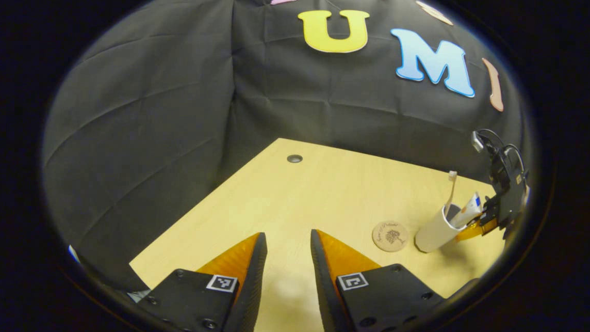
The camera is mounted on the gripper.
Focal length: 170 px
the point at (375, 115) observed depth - 0.652 m
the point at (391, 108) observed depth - 0.605 m
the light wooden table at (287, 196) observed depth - 0.486 m
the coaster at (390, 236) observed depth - 0.340 m
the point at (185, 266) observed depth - 0.241 m
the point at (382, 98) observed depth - 0.603 m
